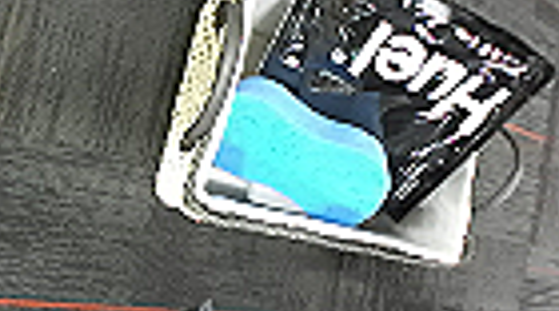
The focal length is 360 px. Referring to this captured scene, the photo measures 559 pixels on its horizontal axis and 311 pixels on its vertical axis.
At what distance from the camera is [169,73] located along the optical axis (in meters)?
0.479

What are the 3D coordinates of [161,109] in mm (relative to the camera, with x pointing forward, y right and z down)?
(473, -158, -62)

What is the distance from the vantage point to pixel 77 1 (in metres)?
0.426

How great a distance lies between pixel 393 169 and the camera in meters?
0.491

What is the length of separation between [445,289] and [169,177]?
2.023 feet

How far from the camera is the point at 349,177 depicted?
42.5cm

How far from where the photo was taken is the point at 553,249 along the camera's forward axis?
91.3 cm

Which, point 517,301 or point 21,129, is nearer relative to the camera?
point 21,129

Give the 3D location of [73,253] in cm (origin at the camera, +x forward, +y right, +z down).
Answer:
(42.0, -25.4, 12.1)

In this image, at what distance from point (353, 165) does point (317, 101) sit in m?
0.094

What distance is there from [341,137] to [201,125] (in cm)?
18.6

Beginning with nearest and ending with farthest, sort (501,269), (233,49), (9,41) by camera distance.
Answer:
1. (233,49)
2. (9,41)
3. (501,269)

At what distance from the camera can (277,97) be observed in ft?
1.380

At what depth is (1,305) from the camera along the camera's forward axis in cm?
38.3

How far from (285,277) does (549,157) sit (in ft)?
2.465

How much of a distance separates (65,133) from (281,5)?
0.307 meters

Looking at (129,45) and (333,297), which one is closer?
(129,45)

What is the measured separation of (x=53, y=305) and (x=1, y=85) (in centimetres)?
26.6

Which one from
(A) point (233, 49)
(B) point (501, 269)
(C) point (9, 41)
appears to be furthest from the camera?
(B) point (501, 269)

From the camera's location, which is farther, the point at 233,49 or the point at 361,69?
the point at 361,69

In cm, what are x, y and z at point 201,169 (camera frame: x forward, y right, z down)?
(32.3, -7.1, 1.3)

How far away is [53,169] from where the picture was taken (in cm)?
41.1

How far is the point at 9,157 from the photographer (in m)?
0.390
